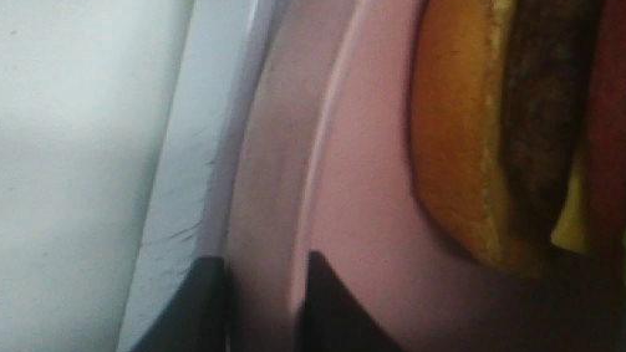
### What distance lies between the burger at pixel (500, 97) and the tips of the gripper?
0.07 metres in a straight line.

